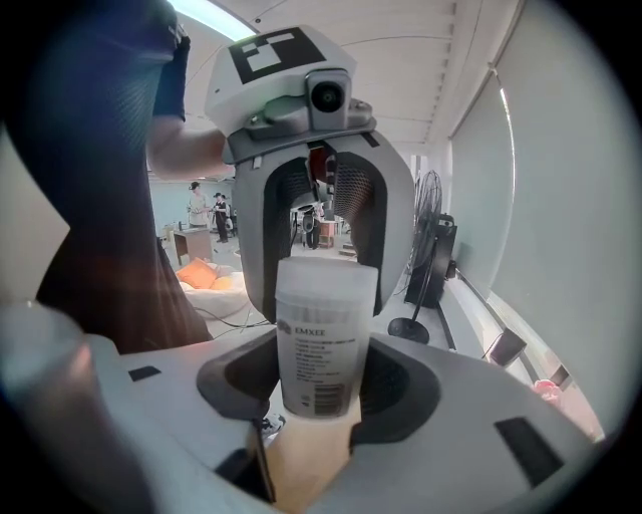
What's the distance to the spot at pixel <365, 146> from the camera position?
1) 0.08m
2) 0.05m
Answer: 1
Does the camera see the spot at pixel <215, 268> at a greater distance than the spot at pixel <385, 272>?
1) No
2) Yes
Answer: 2
is the spot at pixel <252, 151> behind the spot at pixel <389, 314> depth-wise
1) No
2) Yes
Answer: 1
What's the distance to the spot at pixel <384, 119> from the camera position?
1) 2.23m
2) 1.20m
3) 0.64m
Answer: 1
Estimate the distance from the camera to the spot at pixel <323, 246>.
1) 2.39m
2) 0.74m
3) 4.31m
4) 1.33m
Answer: 3
